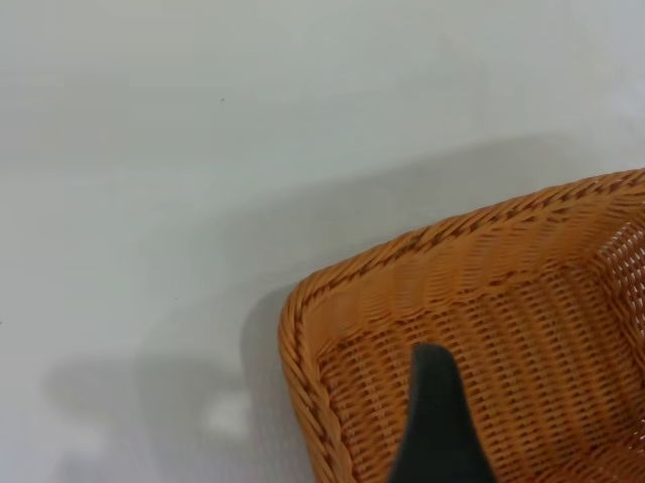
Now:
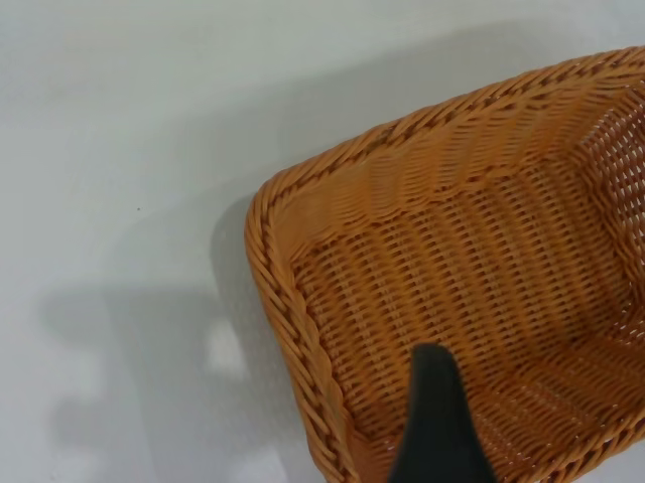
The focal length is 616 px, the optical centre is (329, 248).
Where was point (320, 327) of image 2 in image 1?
[343, 423]
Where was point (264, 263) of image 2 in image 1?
[295, 359]
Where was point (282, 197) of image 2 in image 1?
[315, 297]
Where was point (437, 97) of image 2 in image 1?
[461, 203]
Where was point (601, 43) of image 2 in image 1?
[617, 158]
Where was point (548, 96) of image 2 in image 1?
[568, 210]
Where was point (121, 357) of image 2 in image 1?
[147, 444]
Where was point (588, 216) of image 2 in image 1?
[607, 324]
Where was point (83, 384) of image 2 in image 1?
[108, 470]
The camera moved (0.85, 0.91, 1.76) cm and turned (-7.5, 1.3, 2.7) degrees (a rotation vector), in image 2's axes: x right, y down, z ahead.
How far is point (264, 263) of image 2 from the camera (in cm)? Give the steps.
In image 1: (295, 359)
Lens distortion: small
Corrected for the turn = (295, 359) rotated by (7.5, -1.3, -2.7) degrees = (285, 279)
Shift in x = 285 - 264 = 21 px
Pixels from centre = 285 - 329 = -44 px
Depth = (focal length · move right - pixels from centre · move ahead) / shift = (616 · 0.85 - (-44) · 1.76) / 21 = (523.6 - (-77.44)) / 21 = 601.04 / 21 = 28.6 cm
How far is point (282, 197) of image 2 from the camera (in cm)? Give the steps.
In image 1: (315, 297)
Lens distortion: small
Corrected for the turn = (315, 297) rotated by (7.5, -1.3, -2.7) degrees = (301, 217)
Shift in y = 217 - 197 = 20 px
Pixels from centre = 217 - 248 = -31 px
Depth = (focal length · move down - pixels from centre · move ahead) / shift = (616 · 0.91 - (-31) · 1.76) / 20 = (560.56 - (-54.56)) / 20 = 615.12 / 20 = 30.8 cm
